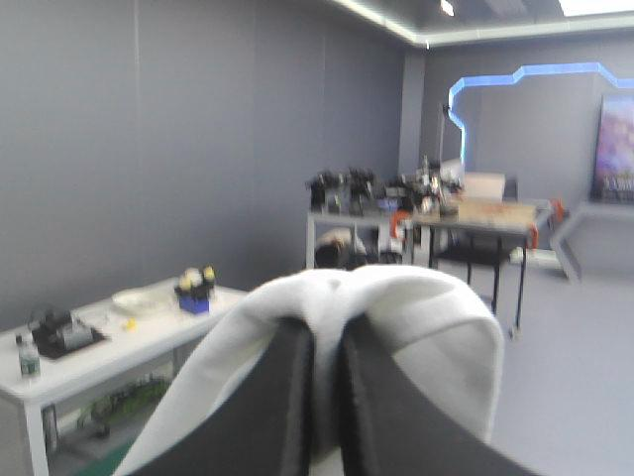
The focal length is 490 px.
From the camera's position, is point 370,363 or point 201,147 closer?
point 370,363

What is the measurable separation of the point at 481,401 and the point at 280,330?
57 mm

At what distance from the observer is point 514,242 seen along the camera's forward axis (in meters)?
2.924

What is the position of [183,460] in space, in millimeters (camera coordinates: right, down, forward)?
(-17, 31, 62)

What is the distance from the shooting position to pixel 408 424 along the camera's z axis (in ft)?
0.234

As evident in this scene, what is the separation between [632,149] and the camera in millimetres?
3859

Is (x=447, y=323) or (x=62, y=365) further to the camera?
(x=62, y=365)

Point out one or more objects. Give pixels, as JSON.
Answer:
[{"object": "T-shirt", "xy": [436, 327]}]

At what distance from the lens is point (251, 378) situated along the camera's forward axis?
8.7 cm

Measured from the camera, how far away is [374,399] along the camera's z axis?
0.259 ft

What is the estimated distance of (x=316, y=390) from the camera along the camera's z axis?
4.02 inches

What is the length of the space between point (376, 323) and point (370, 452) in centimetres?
5.6

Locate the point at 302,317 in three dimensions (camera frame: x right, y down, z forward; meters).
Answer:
(-0.003, 0.023, 0.111)

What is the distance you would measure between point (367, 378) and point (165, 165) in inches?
104.97

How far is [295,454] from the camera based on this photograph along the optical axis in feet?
0.209

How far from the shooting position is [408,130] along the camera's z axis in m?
4.859

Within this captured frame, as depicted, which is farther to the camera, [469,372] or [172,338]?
[172,338]
